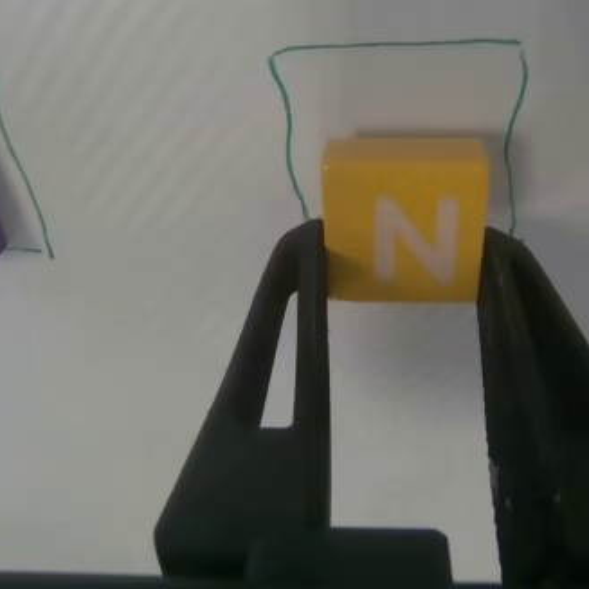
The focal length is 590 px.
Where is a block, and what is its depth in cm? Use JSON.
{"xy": [404, 184], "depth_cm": 11.0}
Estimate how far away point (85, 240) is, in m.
0.14
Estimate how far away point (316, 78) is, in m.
0.12
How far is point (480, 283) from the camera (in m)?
0.12
